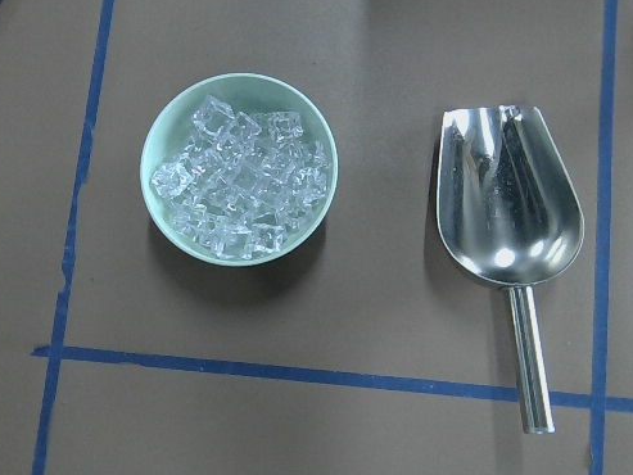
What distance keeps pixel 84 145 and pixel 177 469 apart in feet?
0.853

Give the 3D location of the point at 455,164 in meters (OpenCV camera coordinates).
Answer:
(0.100, -0.052, 0.438)

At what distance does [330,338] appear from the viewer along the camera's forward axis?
44.1 cm

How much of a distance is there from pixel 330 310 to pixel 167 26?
26.4cm

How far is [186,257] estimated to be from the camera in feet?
1.482

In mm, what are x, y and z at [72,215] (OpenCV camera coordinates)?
(-191, -18, 458)

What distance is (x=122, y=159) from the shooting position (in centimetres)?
46.5

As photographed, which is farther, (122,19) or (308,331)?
(122,19)

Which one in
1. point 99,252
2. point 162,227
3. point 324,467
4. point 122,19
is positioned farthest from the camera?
point 122,19

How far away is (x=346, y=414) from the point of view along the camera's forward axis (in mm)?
432

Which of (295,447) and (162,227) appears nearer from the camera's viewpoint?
(162,227)

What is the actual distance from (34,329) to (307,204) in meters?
0.231

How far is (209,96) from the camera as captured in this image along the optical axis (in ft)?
1.393

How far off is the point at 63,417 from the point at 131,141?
0.218 metres

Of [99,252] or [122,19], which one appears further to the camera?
[122,19]

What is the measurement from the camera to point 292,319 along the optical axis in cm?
44.3

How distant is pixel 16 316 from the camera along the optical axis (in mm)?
445

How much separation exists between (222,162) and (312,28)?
0.462ft

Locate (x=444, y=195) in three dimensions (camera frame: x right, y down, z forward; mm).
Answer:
(91, -29, 427)

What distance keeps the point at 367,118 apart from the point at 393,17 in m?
0.087

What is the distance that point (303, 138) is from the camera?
0.431m

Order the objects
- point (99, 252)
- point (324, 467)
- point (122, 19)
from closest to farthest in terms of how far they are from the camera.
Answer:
1. point (324, 467)
2. point (99, 252)
3. point (122, 19)

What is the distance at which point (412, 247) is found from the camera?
45.2 cm
